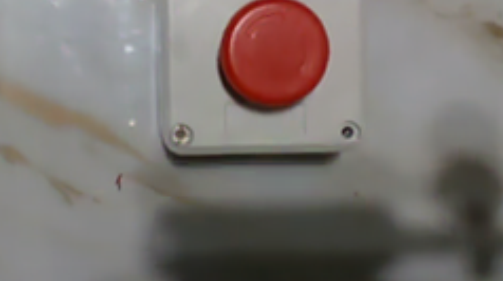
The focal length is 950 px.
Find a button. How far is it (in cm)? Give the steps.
Location: (275, 53)
Edge pixels: (220, 52), (328, 52)
Span in the image = 328 - 220 = 108 px
Actual span ~ 3.4 cm
Depth = focal length * actual span / span in the image = 950 * 3.4 / 108 = 29.9 cm
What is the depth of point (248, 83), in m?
0.31
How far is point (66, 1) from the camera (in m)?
0.40
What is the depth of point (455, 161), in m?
0.40
